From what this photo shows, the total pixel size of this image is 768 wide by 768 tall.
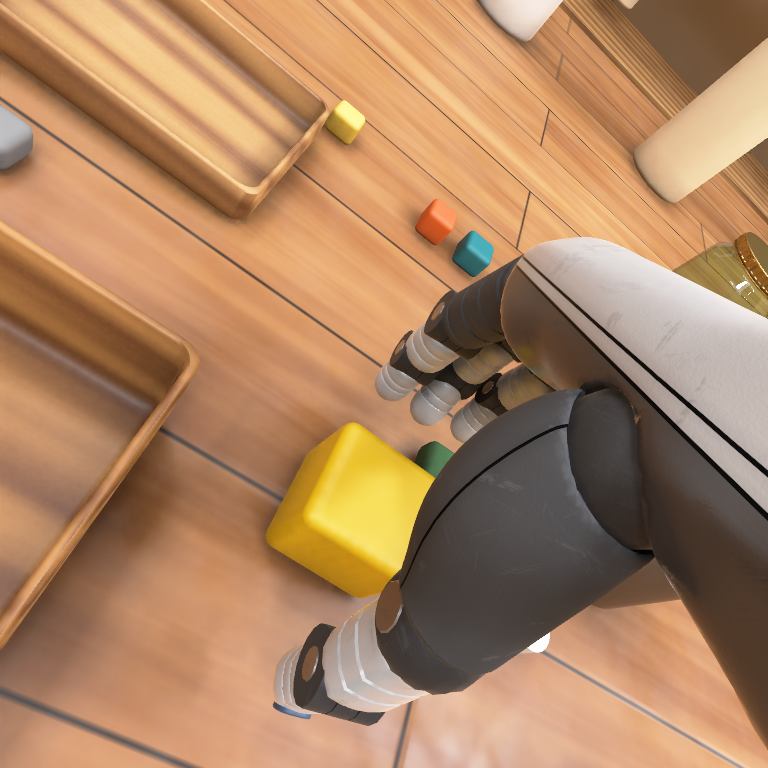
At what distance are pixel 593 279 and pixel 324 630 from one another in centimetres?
12.9

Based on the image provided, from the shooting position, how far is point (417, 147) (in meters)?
0.48

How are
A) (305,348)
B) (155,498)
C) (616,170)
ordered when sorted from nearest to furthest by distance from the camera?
(155,498) < (305,348) < (616,170)

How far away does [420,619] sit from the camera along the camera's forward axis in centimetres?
12.2

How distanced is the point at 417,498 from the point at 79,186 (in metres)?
0.23

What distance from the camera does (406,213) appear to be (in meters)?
0.43

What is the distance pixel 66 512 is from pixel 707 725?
41.8 centimetres

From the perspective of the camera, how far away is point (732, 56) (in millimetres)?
1800

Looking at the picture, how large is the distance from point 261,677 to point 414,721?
80mm

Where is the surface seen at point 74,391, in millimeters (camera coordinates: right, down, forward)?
(-133, 3, 229)

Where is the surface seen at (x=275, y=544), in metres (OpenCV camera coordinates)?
(-0.049, 0.073, 0.242)

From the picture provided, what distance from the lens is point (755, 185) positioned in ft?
5.05

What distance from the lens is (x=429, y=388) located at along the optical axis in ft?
0.91

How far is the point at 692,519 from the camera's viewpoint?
0.08 meters

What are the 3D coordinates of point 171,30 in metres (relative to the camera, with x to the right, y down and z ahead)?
(-0.144, -0.239, 0.361)

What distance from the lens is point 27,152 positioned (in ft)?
0.86

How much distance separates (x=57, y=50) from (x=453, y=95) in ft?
1.32

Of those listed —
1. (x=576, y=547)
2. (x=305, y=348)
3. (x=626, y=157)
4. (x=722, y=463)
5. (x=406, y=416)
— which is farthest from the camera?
(x=626, y=157)

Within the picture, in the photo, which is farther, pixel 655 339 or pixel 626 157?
pixel 626 157

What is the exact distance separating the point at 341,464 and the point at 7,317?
154mm

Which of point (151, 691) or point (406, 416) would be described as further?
point (406, 416)

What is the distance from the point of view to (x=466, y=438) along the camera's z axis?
281mm

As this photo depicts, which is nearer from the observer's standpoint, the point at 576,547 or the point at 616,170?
the point at 576,547
